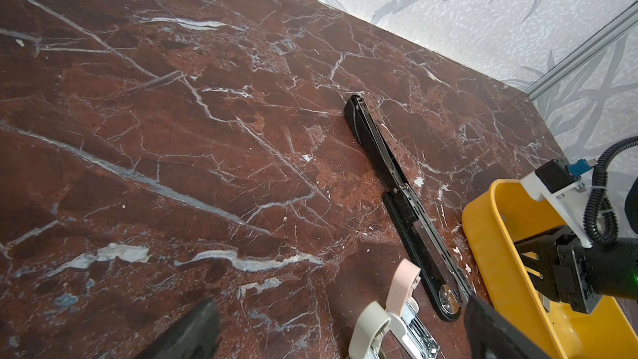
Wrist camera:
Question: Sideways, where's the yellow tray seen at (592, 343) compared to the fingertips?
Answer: Right by 13.3 inches.

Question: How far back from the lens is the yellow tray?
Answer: 13.0 inches.

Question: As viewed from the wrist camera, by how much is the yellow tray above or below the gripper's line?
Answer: Down by 10.0 inches.

